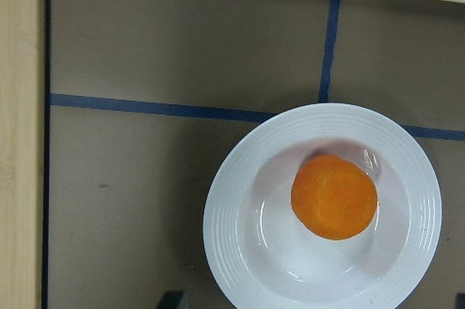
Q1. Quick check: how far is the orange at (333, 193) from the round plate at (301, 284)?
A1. 120 mm

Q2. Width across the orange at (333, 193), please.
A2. 73 mm

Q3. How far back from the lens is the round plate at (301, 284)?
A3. 424 mm

